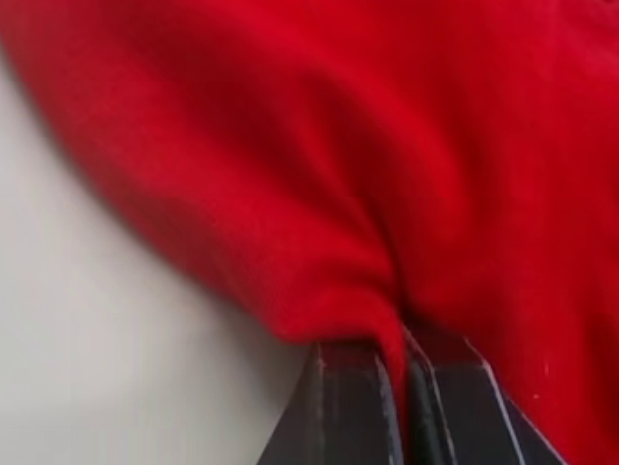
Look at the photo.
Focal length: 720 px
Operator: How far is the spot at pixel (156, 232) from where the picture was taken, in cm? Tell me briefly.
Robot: Approximately 9.9cm.
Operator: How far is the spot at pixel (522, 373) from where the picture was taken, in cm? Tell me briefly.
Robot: Approximately 8.8cm.
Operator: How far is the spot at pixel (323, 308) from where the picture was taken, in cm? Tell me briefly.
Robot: Approximately 8.4cm.
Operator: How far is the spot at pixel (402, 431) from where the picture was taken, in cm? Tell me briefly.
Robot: Approximately 7.2cm.
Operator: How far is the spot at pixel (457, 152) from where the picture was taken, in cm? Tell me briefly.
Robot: Approximately 9.7cm.
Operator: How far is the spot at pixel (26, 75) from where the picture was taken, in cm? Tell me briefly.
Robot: Approximately 10.7cm.
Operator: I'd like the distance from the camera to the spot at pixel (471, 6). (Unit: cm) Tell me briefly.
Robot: 11.0cm or so.
